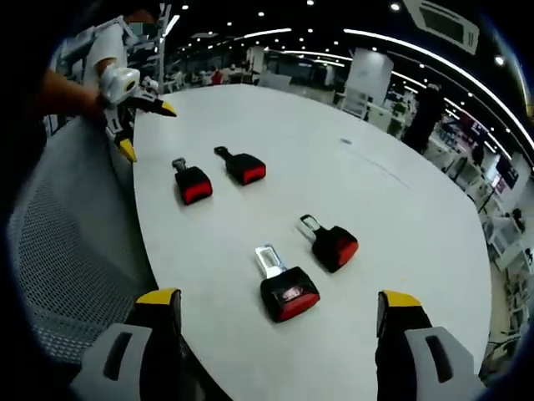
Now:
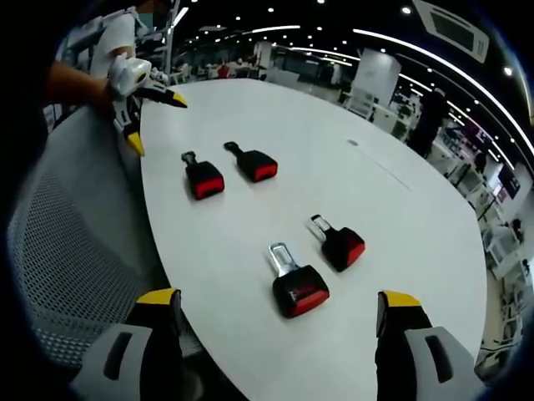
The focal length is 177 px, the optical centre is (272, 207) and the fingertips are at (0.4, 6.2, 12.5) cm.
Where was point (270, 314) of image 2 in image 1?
[259, 318]
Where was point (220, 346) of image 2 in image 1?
[210, 349]
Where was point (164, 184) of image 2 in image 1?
[156, 190]
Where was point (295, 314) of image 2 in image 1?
[284, 318]
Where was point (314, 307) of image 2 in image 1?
[304, 310]
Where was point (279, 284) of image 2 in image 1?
[266, 287]
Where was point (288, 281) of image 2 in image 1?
[276, 284]
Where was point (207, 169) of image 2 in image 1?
[195, 174]
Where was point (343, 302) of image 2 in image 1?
[336, 303]
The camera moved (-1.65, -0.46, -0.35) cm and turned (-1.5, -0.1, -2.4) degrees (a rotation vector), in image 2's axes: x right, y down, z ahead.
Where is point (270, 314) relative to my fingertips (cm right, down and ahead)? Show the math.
In image 1: (259, 318)
Lens distortion: too large to triangulate
Depth ≈ 16.6 cm
Right of the camera ≈ -0.2 cm
Down from the camera ≈ 11.6 cm
From the fingertips = (right, down, depth) - fingertips = (-0.2, 11.6, 16.6) - (0.4, 6.2, 12.5) = (-0.6, 5.4, 4.1) cm
Between the fingers? no
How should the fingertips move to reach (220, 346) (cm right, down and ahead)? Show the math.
In image 1: (210, 349)
Lens distortion: too large to triangulate
Depth ≈ 13.2 cm
Right of the camera ≈ -5.2 cm
Down from the camera ≈ 14.0 cm
From the fingertips = (right, down, depth) - fingertips = (-5.2, 14.0, 13.2) - (0.4, 6.2, 12.5) = (-5.6, 7.8, 0.7) cm
Between the fingers? no
